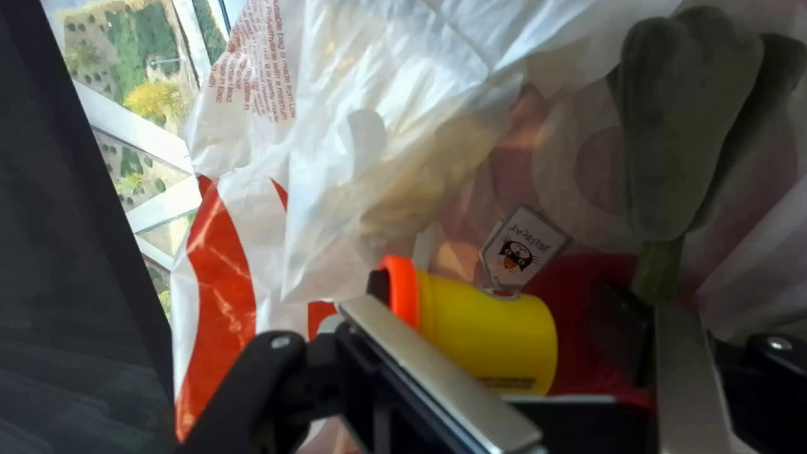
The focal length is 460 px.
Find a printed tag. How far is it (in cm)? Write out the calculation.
Position in the image: (525, 243)
Edge pixels: (496, 227), (539, 270)
Size in the image = √((539 - 496)² + (270 - 227)²) = 61 px
True size ≈ 3.3 cm
Distance from the camera = focal length · true size / size in the image = 460 · 3.3 / 61 = 24.9 cm
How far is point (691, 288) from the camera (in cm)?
22.5
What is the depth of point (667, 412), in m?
0.084
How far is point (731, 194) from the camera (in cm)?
20.1
